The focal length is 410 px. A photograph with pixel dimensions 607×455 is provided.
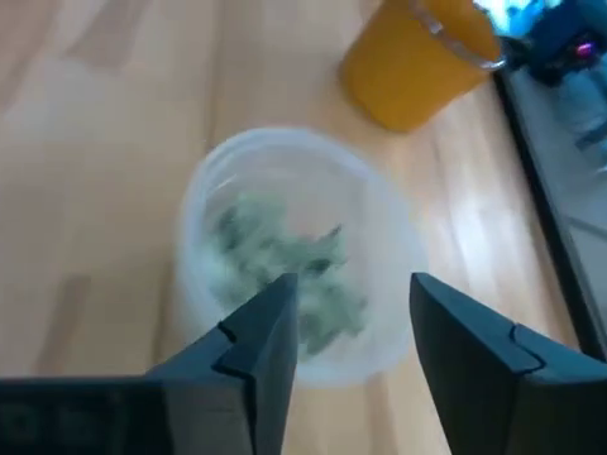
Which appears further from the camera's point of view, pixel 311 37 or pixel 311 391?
pixel 311 37

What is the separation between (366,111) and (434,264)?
5.62 inches

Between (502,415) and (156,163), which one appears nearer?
(502,415)

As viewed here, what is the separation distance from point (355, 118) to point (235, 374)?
0.314m

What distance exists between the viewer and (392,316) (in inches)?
7.01

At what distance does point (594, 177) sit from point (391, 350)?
3357 millimetres

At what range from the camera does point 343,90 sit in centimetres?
35.6

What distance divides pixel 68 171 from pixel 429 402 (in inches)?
9.65

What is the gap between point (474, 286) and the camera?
325 millimetres

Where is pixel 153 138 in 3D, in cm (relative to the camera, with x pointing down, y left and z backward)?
(-5.2, 8.7, -24.4)

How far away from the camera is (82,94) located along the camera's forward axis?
0.772 ft

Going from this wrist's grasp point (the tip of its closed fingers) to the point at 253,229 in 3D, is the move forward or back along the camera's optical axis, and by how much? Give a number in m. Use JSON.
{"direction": "forward", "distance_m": 0.071}

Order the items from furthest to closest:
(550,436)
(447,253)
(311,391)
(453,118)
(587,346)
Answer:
1. (453,118)
2. (587,346)
3. (447,253)
4. (311,391)
5. (550,436)

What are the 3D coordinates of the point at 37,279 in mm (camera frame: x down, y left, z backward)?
(23, 116, -186)

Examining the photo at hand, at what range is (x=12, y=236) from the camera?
0.188m

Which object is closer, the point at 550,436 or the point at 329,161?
the point at 550,436

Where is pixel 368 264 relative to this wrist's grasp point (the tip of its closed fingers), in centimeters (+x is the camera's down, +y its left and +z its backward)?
(0.1, -1.7, -9.7)

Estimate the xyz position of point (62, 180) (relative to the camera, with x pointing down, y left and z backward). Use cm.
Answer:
(-2.4, 11.9, -20.9)

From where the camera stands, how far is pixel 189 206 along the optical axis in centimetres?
14.3

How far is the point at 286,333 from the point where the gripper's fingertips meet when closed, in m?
0.031

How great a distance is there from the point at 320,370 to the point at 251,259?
5.9 cm

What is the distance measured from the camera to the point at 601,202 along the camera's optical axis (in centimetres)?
264.3

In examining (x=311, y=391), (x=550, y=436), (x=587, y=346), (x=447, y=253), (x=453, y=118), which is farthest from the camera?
(x=453, y=118)

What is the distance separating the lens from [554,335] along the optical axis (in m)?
0.347

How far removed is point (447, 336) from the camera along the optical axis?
8.1 cm

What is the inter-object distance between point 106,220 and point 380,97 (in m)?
0.230

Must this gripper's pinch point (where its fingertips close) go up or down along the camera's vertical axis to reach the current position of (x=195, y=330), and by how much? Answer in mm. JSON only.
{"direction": "down", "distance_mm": 32}
